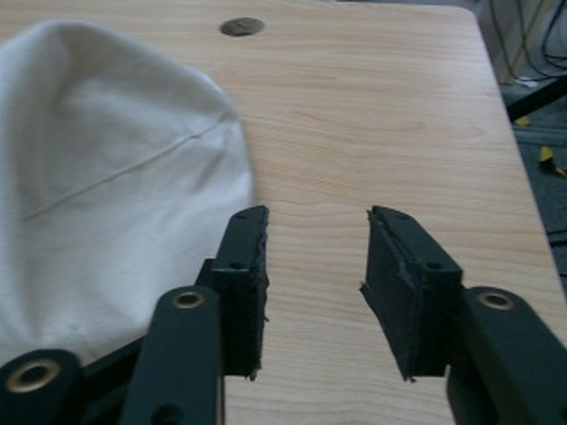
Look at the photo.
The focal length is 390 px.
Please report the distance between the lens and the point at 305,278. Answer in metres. 0.203 metres
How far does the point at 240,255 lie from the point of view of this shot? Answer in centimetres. 7.8 centimetres
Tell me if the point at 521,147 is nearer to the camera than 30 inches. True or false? False
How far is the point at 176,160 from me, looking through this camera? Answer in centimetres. 25.9 centimetres
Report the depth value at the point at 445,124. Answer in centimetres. 28.7 centimetres
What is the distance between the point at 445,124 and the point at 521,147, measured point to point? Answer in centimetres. 113.7 centimetres
